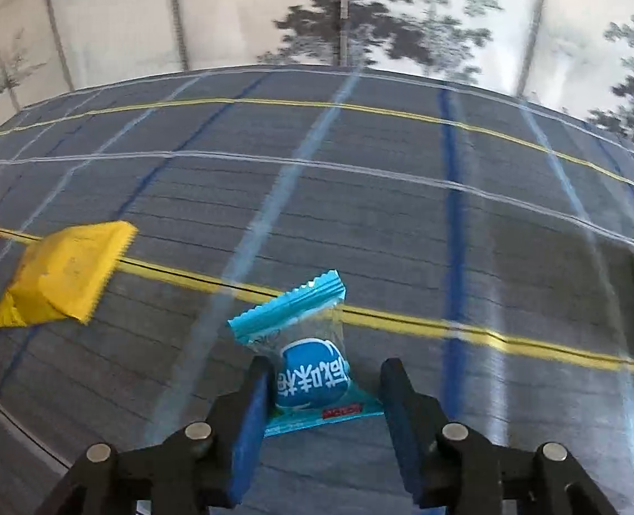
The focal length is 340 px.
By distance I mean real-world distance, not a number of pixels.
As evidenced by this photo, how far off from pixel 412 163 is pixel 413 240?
76 mm

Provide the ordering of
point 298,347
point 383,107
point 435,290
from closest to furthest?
point 298,347 < point 435,290 < point 383,107

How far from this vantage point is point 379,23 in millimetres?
677

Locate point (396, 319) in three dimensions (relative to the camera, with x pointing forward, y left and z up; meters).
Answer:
(0.135, -0.032, -0.025)

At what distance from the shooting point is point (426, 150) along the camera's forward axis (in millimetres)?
231

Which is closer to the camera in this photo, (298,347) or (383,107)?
(298,347)

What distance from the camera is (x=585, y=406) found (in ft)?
0.327

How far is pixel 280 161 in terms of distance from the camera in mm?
220

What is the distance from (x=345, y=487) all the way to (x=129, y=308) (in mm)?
120

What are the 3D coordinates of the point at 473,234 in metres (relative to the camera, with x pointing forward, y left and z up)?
(0.170, -0.083, 0.013)

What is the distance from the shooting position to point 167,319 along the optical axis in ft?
0.452

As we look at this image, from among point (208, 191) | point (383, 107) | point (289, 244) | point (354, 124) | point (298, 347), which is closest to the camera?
point (298, 347)

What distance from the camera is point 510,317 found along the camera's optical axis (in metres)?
0.133

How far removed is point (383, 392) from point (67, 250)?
168mm

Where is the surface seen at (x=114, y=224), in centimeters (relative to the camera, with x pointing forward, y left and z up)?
(17.0, 11.5, 2.0)

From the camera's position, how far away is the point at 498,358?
0.393 feet

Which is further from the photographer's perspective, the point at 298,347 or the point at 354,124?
the point at 354,124

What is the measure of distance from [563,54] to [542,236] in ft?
2.813

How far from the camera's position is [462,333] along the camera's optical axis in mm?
129

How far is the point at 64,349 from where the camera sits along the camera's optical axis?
125mm

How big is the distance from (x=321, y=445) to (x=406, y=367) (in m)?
0.043

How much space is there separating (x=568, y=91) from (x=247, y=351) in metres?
1.034

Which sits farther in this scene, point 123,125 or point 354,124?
point 123,125
